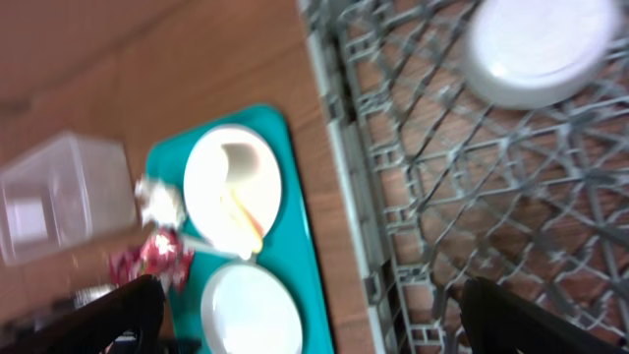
What forward advance puts the fingertips level with the teal tray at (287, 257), in m? Round it. Answer in a sentence.
Answer: The approach depth from the fingertips to the teal tray is about 0.30 m.
How far away from the fingertips is the dishwasher rack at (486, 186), in m? Round it. Answer in a sentence.
Answer: From the fingertips, the distance to the dishwasher rack comes to 0.32 m.
Along the hand's up/down axis, how far is the white bowl at (538, 40) from the gripper's pointing line, in m? Round it. Answer in a sentence.
Answer: In the tool frame, the up-or-down offset from the tool line to the white bowl at (538, 40) is 0.06 m up.
